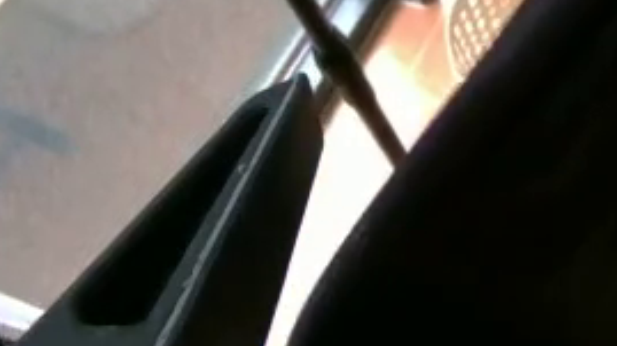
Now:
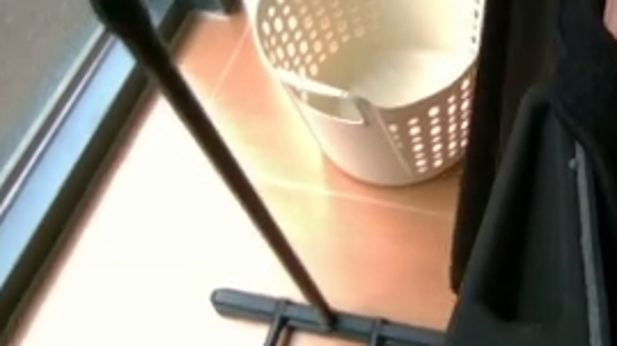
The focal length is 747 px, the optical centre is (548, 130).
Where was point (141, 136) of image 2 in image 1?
[341, 111]
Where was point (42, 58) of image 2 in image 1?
[266, 38]
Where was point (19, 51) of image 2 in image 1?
[249, 32]
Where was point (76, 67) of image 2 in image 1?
[293, 45]
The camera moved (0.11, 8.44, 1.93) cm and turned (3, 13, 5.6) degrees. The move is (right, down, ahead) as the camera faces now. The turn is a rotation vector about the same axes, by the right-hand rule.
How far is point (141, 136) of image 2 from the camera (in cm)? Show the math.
Same point in image 1: (341, 111)
Lens distortion: small
Corrected for the turn = (341, 111) rotated by (-3, -13, -5.6) degrees = (144, 181)
Parallax in y = 181 - 136 = 45 px
Pixels from centre = 181 - 130 = 51 px
Depth = (focal length * move down - pixels from centre * move ahead) / parallax = (747 * 8.44 - 51 * 1.93) / 45 = (6304.68 - 98.43) / 45 = 6206.25 / 45 = 137.9 cm
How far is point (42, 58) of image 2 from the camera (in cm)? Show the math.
Same point in image 1: (266, 38)
Lens distortion: too large to triangulate
Depth by eye ~ 124.1 cm
